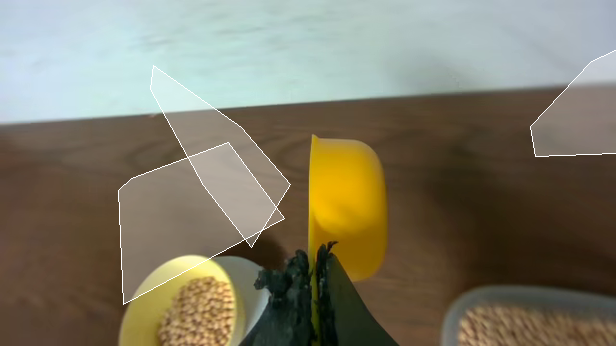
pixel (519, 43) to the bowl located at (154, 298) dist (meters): 0.493
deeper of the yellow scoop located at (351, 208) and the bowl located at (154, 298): bowl
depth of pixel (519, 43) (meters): 0.358
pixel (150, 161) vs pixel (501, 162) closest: pixel (501, 162)
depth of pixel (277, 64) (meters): 0.444
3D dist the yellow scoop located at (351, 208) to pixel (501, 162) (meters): 0.324
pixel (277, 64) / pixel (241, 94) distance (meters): 0.098
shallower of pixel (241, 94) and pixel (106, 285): pixel (106, 285)
